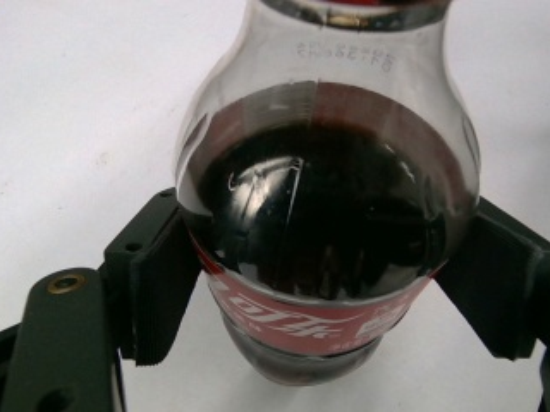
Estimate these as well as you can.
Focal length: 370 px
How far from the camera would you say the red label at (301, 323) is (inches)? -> Around 3.1 in.
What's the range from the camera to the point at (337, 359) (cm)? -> Around 9.9 cm.
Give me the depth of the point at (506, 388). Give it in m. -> Around 0.173 m.
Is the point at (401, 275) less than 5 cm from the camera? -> No.
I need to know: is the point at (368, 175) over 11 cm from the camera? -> No.
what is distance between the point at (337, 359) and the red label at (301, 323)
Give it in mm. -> Around 29 mm.
